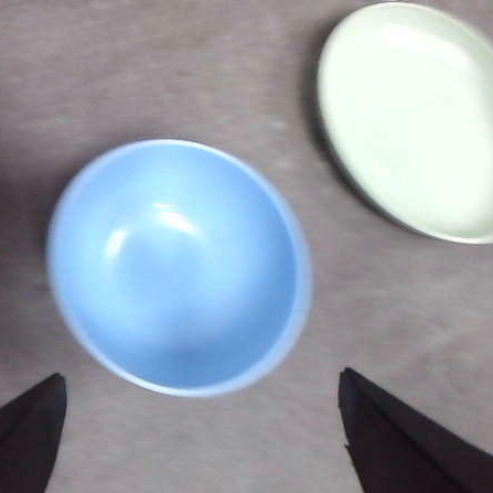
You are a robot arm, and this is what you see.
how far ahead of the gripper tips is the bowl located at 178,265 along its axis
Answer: 7.1 inches from the fingertips.
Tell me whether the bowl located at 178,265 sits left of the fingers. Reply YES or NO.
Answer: YES
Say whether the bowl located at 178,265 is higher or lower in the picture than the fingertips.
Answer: The bowl located at 178,265 is higher in the picture.
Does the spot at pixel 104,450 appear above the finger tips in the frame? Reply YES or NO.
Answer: NO.
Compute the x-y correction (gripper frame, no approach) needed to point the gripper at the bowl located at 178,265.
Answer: It's 0.7 inches left and 1.4 inches down.
